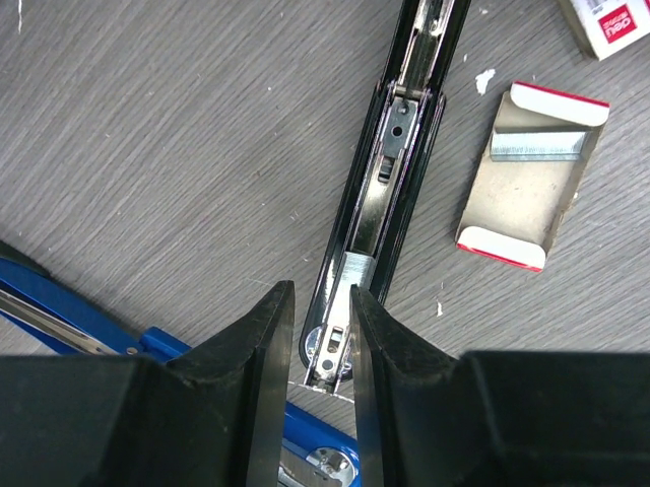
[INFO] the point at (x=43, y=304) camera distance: 22.0 cm
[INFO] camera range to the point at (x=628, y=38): 14.6 cm
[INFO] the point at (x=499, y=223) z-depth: 18.0 cm
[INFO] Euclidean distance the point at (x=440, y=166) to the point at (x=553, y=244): 5.9 cm
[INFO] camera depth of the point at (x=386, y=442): 6.4 cm
